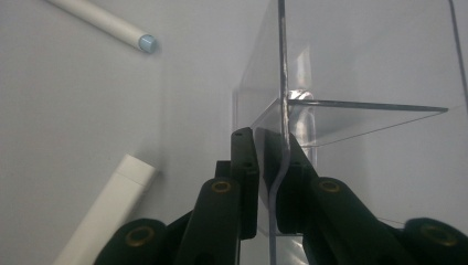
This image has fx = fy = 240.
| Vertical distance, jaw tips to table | 56 millimeters |
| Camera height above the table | 164 millimeters |
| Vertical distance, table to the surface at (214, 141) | 0 millimeters |
